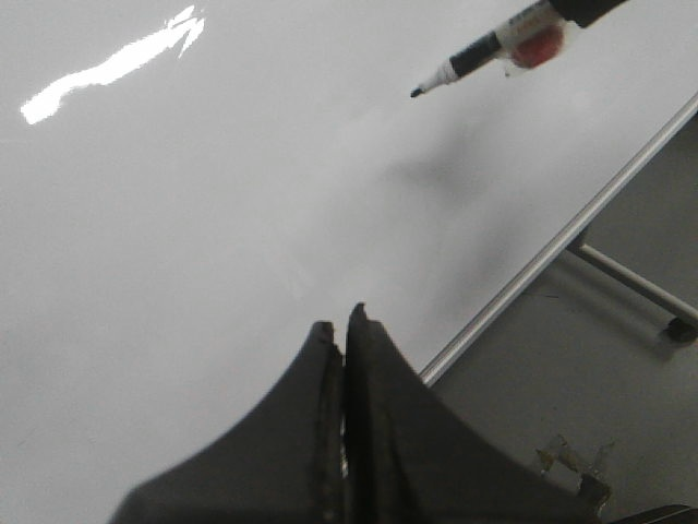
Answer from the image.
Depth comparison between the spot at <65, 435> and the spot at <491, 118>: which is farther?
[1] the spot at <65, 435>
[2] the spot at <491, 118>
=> [2]
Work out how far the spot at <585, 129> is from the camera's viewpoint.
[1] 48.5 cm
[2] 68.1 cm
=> [1]
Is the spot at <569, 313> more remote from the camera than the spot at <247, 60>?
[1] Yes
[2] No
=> [1]
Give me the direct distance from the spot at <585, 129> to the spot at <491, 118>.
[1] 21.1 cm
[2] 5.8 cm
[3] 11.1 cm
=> [3]
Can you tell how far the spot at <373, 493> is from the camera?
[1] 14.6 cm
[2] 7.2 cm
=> [2]
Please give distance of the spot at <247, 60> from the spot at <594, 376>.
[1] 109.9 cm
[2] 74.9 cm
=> [1]
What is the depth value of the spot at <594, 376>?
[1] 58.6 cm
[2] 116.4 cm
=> [2]
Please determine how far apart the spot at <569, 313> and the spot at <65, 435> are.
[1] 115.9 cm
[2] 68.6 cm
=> [1]
